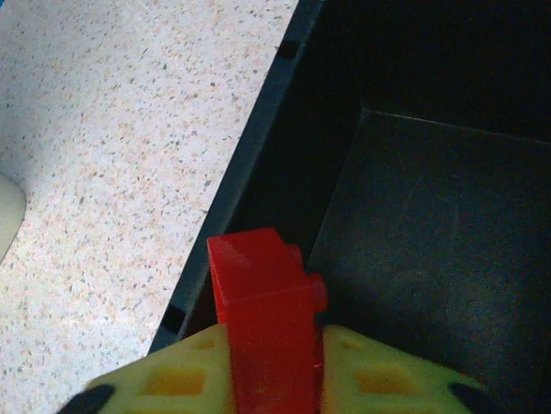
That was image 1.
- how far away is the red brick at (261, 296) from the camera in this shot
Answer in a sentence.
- The depth at the red brick at (261, 296) is 3.1 inches.
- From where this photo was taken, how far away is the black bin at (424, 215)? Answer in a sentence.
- The black bin at (424, 215) appears at a camera distance of 6.3 inches.
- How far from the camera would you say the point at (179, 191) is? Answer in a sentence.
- Along the camera's viewing axis, the point at (179, 191) is 8.5 inches out.
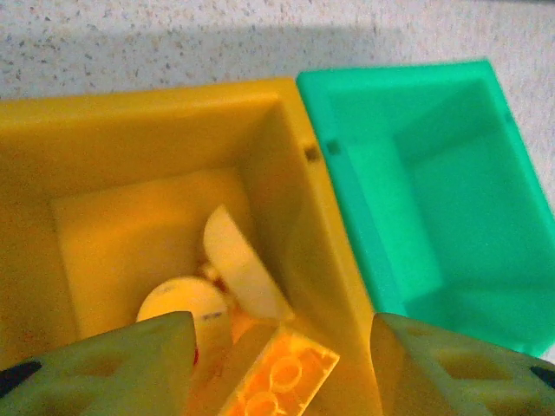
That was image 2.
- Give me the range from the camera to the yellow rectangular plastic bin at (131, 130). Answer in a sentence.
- Measured from the camera, the yellow rectangular plastic bin at (131, 130) is 4.8 inches away.
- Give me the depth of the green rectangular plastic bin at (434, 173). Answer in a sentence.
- From where the picture was taken, the green rectangular plastic bin at (434, 173) is about 8.7 inches away.
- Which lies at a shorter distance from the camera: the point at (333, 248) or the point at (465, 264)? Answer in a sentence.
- Between the point at (465, 264) and the point at (333, 248), the nearer to the camera turns out to be the point at (333, 248).
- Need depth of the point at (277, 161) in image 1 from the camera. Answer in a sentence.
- The depth of the point at (277, 161) in image 1 is 4.7 inches.
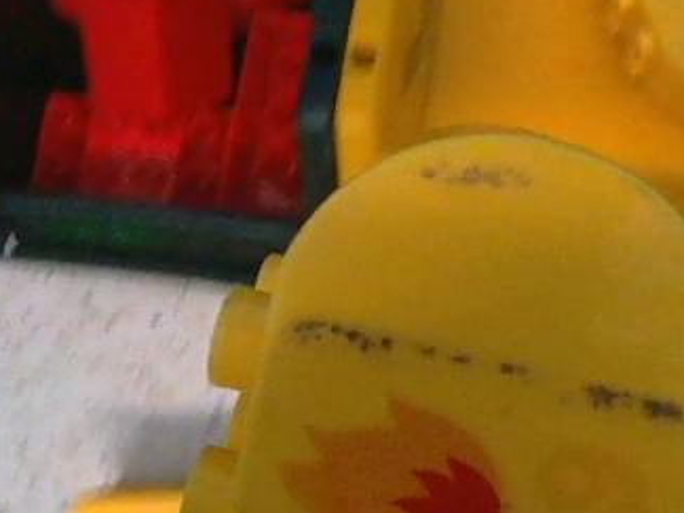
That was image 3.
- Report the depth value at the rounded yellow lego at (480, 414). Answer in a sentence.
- From where the picture was taken, the rounded yellow lego at (480, 414) is about 2.6 inches away.
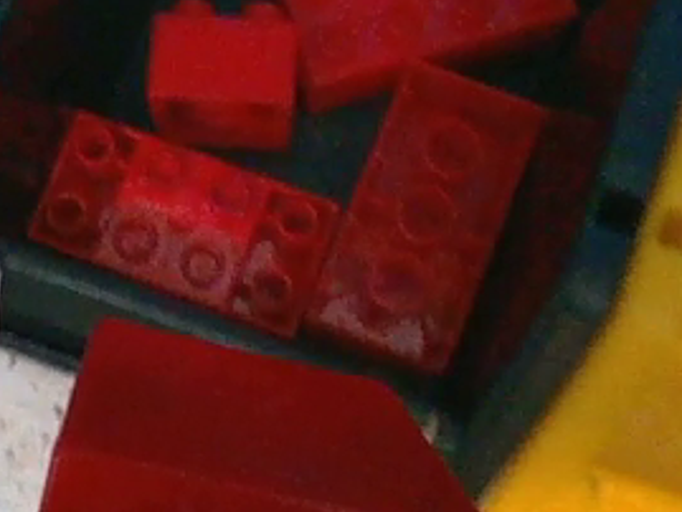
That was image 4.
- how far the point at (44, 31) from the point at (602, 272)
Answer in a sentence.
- The straight-line distance between the point at (44, 31) and the point at (602, 272) is 4.3 inches.
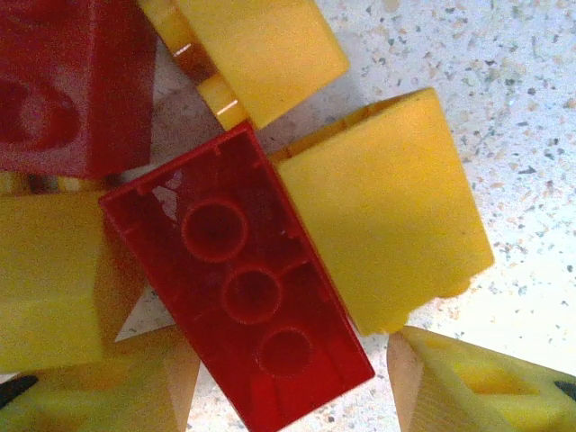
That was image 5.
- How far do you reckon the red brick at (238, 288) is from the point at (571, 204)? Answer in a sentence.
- The red brick at (238, 288) and the point at (571, 204) are 4.2 inches apart.
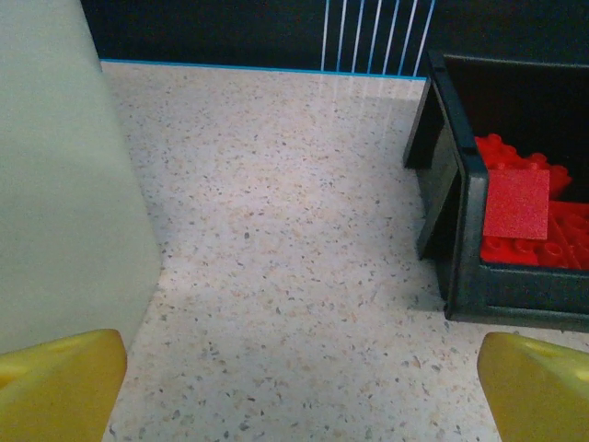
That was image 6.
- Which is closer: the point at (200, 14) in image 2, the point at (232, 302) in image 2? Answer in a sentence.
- Between the point at (200, 14) in image 2 and the point at (232, 302) in image 2, the one more in the foreground is the point at (232, 302) in image 2.
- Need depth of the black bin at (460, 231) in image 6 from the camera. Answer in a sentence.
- From the lens, the black bin at (460, 231) in image 6 is about 6.3 inches away.
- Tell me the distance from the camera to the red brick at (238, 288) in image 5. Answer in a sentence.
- Measured from the camera, the red brick at (238, 288) in image 5 is 2.9 inches away.
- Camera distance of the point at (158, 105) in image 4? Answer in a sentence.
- Along the camera's viewing axis, the point at (158, 105) in image 4 is 8.5 inches out.
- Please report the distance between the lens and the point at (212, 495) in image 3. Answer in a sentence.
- The point at (212, 495) in image 3 appears at a camera distance of 3.1 inches.
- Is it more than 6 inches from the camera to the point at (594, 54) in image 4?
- yes
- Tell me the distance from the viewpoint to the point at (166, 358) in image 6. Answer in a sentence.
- As far as I can tell, the point at (166, 358) in image 6 is 6.8 inches from the camera.
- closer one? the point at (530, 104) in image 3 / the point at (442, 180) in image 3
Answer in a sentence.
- The nearer to the camera, of the point at (530, 104) in image 3 and the point at (442, 180) in image 3, is the point at (442, 180) in image 3.
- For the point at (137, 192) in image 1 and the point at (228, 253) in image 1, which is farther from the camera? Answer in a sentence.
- Checking the point at (137, 192) in image 1 against the point at (228, 253) in image 1, the farther from the camera turns out to be the point at (137, 192) in image 1.
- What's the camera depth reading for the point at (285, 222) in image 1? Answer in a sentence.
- From where the picture was taken, the point at (285, 222) in image 1 is about 5.5 inches away.
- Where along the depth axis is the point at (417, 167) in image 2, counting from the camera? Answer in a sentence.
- The point at (417, 167) in image 2 is at a depth of 9.1 inches.
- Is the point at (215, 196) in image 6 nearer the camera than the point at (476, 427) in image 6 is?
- no
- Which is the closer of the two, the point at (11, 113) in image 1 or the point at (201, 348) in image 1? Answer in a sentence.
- Out of the point at (11, 113) in image 1 and the point at (201, 348) in image 1, closest to the camera is the point at (201, 348) in image 1.
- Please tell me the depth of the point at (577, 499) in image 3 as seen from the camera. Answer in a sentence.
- The point at (577, 499) in image 3 appears at a camera distance of 2.6 inches.
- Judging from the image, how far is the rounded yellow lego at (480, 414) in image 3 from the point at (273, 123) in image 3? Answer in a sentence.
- Measured in 3D, the distance from the rounded yellow lego at (480, 414) in image 3 to the point at (273, 123) in image 3 is 8.0 inches.
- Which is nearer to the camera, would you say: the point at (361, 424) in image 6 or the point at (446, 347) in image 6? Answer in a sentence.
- Looking at the point at (361, 424) in image 6 and the point at (446, 347) in image 6, the camera sits closer to the point at (361, 424) in image 6.
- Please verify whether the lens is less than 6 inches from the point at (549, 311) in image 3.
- yes
